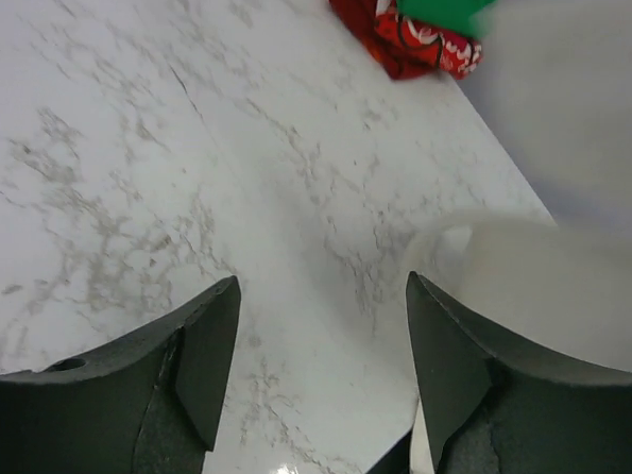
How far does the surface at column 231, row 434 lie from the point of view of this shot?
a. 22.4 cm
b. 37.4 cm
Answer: b
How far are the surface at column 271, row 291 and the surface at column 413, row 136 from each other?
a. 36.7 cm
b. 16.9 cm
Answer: a
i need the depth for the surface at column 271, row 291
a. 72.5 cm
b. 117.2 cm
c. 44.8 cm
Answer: c
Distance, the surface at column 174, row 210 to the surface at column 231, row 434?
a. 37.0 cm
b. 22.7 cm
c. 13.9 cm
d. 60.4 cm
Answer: b
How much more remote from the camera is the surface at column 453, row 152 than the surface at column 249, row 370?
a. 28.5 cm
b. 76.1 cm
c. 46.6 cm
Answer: a
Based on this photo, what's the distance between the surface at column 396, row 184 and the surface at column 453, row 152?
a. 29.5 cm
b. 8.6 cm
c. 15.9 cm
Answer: c
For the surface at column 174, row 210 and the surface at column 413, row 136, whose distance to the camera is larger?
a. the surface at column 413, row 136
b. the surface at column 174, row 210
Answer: a
